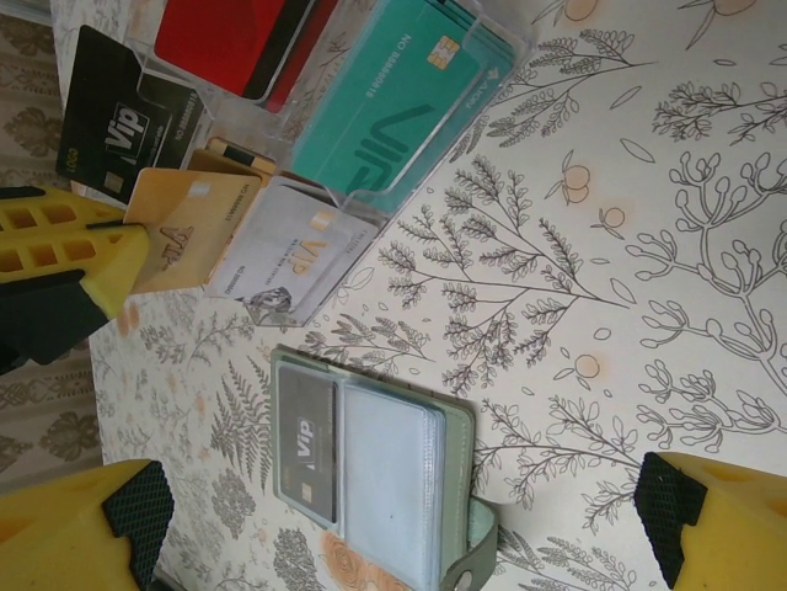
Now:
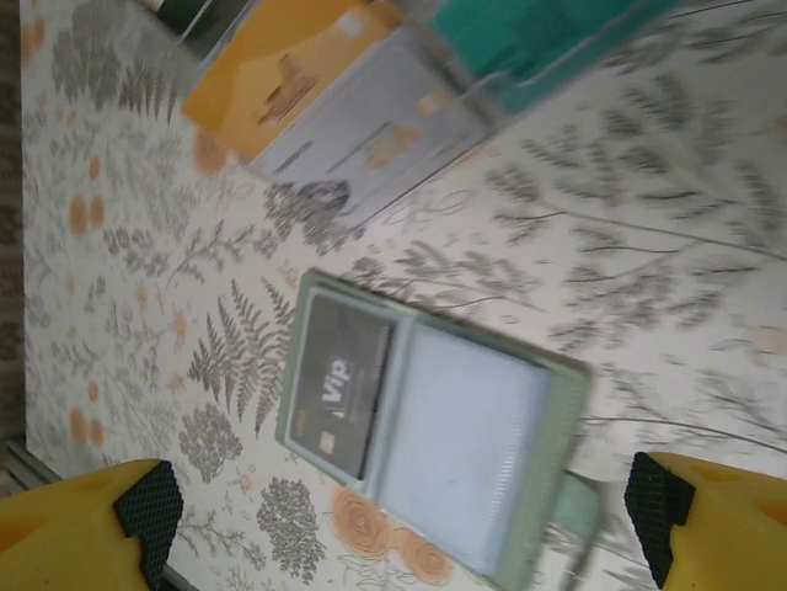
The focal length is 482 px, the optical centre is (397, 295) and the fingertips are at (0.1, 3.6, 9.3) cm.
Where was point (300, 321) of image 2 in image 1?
[274, 391]
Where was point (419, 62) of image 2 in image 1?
[301, 194]
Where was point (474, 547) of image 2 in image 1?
[416, 572]
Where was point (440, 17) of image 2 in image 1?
[299, 163]
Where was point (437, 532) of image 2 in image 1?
[389, 562]
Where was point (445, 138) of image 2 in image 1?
[346, 240]
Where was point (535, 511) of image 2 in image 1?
[455, 536]
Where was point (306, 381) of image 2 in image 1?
[285, 441]
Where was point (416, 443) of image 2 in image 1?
[364, 485]
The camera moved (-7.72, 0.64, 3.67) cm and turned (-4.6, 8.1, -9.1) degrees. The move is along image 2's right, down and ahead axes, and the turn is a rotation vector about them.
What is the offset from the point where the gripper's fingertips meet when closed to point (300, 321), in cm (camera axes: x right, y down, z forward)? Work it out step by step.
Same point in image 1: (274, 391)
Lens distortion: small
With the camera's turn undone = (274, 391) rotated by (4.6, -8.1, 9.1) degrees = (189, 328)
Shift in x = 189 - 300 = -111 px
Pixels from centre = 189 - 397 = -208 px
Depth = (focal length · move right - pixels from centre · move ahead) / shift = (482 · (-7.72) - (-208) · 3.67) / (-111) = (-3721.04 - (-763.36)) / (-111) = -2957.68 / (-111) = 26.6 cm
Right of the camera = (x - centre x) · depth / focal length = (300 - 397) · 26.6 / 482 = -5.4 cm
Down from the camera = (y - centre y) · depth / focal length = (321 - 295) · 26.6 / 482 = 1.4 cm
Offset = (right, down, depth) - fingertips = (-5.4, 1.4, 26.6) - (0.1, 3.6, 9.3) = (-5.5, -2.2, 17.3) cm
Between the fingers? no
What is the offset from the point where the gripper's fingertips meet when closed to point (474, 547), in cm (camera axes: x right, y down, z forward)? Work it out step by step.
Same point in image 1: (416, 572)
Lens distortion: small
With the camera's turn undone = (416, 572) rotated by (4.6, -8.1, 9.1) degrees = (309, 520)
Shift in x = 309 - 474 = -165 px
Pixels from centre = 309 - 397 = -88 px
Depth = (focal length · move right - pixels from centre · move ahead) / shift = (482 · (-7.72) - (-88) · 3.67) / (-165) = (-3721.04 - (-322.96)) / (-165) = -3398.08 / (-165) = 20.6 cm
Right of the camera = (x - centre x) · depth / focal length = (474 - 397) · 20.6 / 482 = 3.3 cm
Down from the camera = (y - centre y) · depth / focal length = (547 - 295) · 20.6 / 482 = 10.8 cm
Offset = (right, down, depth) - fingertips = (3.3, 10.8, 20.6) - (0.1, 3.6, 9.3) = (3.2, 7.2, 11.3) cm
Between the fingers? no
